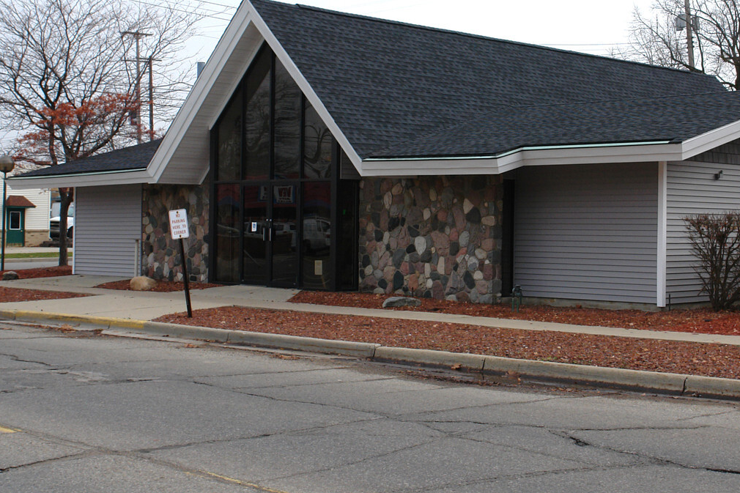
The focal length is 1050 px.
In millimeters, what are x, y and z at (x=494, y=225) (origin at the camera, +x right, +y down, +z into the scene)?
(2183, -359, 18274)

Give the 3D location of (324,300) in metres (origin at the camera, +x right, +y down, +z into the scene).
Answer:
(-0.82, 1.00, 19.81)

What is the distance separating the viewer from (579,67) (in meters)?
26.3

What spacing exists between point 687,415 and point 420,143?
10484 mm

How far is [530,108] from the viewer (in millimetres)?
22104

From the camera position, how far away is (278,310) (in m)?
18.2

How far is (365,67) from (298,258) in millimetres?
4215

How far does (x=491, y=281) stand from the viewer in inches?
722

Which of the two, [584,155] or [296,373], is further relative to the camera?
[584,155]

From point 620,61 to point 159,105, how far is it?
21.6 meters

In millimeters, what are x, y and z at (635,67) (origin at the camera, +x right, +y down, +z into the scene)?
(7150, -4834, 27685)

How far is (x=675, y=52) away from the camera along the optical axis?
4647 cm

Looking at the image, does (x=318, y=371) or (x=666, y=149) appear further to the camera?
(x=666, y=149)

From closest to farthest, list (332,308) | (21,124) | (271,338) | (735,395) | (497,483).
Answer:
(497,483)
(735,395)
(271,338)
(332,308)
(21,124)

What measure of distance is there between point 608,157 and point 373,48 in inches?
324

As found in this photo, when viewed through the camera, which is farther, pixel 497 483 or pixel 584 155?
pixel 584 155

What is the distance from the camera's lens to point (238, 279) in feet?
77.5

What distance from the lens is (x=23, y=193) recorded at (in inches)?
2514

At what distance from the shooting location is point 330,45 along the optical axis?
2193cm

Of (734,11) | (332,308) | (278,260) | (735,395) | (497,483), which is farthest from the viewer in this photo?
(734,11)

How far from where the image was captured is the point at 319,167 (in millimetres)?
21302

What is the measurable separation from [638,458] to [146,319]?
11.5 m

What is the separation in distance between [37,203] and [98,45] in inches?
1167
